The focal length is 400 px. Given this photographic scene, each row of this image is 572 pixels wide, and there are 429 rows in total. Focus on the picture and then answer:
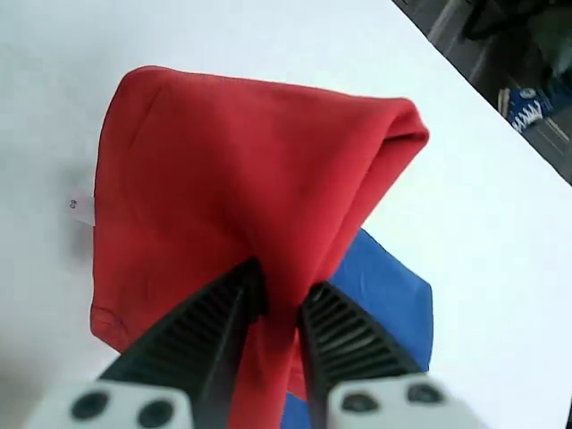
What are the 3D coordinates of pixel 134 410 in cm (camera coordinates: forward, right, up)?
(7.0, -2.8, -3.4)

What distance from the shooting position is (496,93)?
1578mm

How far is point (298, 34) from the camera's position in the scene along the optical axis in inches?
14.96

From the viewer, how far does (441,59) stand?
0.457 metres

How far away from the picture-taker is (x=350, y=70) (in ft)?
1.317

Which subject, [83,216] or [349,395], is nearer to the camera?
[349,395]

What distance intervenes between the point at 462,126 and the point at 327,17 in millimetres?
193

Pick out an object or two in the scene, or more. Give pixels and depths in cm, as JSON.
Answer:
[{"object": "blue shirt", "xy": [394, 299], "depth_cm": 35.3}]

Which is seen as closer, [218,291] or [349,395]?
[349,395]

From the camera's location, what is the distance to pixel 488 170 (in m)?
0.466

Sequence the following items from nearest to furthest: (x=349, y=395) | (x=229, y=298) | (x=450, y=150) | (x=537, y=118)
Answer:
(x=349, y=395) → (x=229, y=298) → (x=450, y=150) → (x=537, y=118)

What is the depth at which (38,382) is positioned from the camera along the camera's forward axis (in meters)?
0.261

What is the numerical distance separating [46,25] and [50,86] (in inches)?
1.78

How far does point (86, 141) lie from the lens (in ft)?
0.948

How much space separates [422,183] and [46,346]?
0.355 m

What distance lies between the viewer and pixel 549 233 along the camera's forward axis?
496 millimetres

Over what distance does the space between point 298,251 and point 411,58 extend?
390mm

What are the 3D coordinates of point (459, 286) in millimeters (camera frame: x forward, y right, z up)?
(422, 173, -75)
